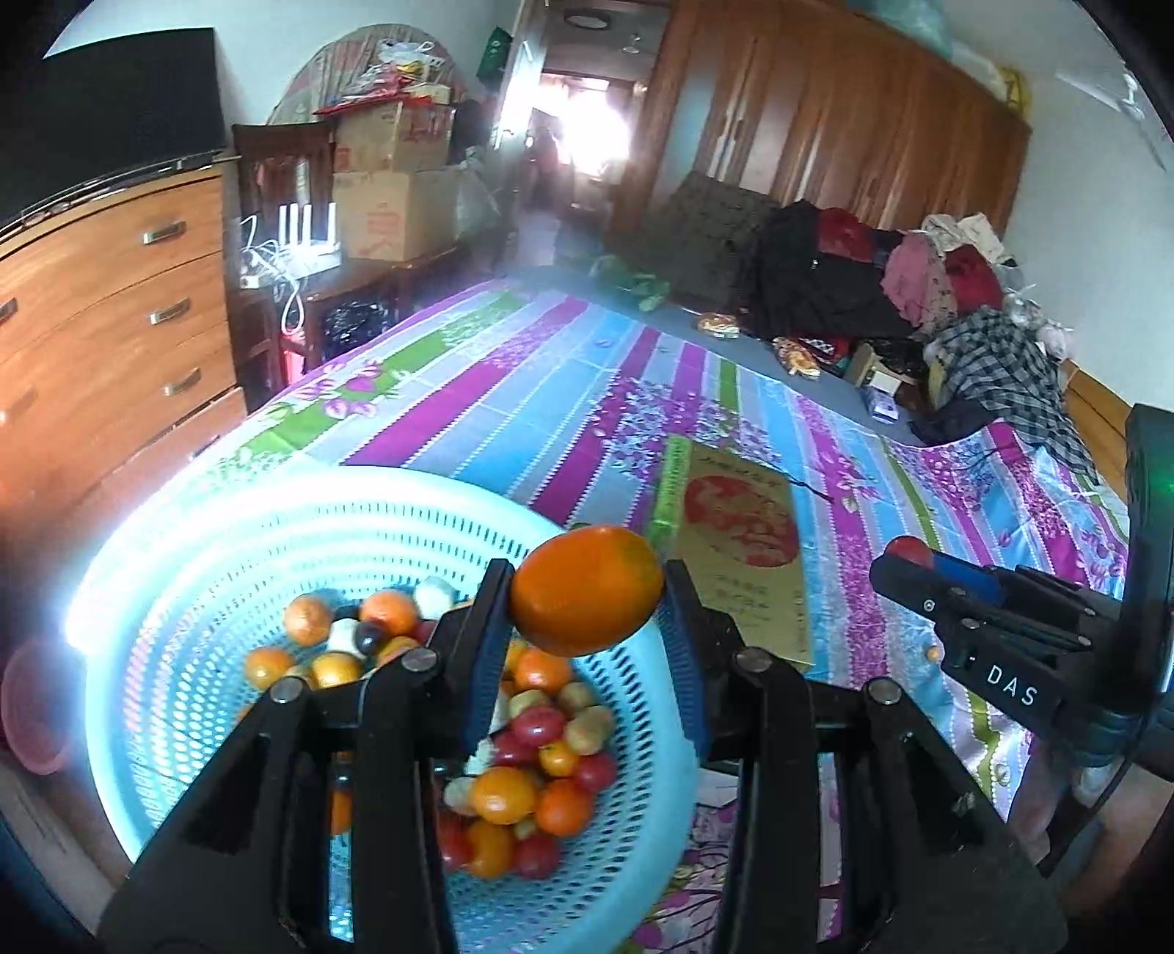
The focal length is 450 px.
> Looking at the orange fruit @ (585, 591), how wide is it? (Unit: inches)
1.5 inches
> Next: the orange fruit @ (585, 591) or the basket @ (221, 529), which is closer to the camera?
The orange fruit
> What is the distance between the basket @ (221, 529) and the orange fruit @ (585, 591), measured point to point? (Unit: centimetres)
27.0 centimetres
